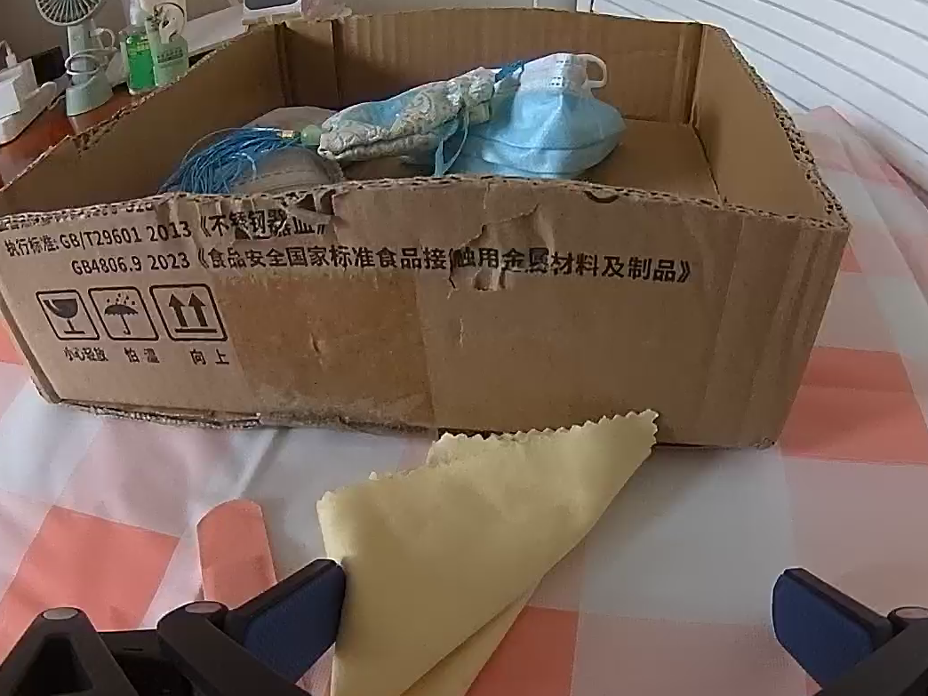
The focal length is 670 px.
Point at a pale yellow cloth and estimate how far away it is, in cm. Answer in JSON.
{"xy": [444, 547], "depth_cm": 15.3}
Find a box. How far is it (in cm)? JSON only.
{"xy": [671, 282], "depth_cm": 14.5}
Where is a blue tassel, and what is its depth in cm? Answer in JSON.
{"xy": [217, 165], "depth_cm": 21.4}
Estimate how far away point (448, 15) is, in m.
0.309
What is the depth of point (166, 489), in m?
0.171
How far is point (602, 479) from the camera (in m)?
0.169
